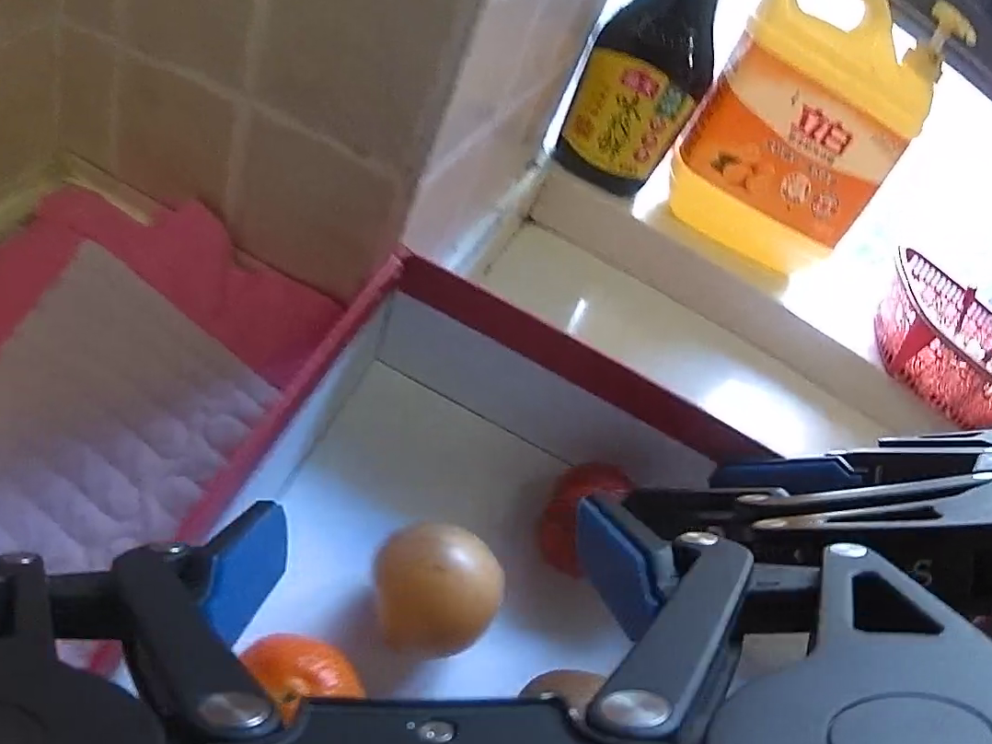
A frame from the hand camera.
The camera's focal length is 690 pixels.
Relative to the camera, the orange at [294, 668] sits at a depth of 18.0 cm.
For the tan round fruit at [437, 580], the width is 3.6 cm.
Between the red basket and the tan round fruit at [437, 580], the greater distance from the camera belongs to the red basket.
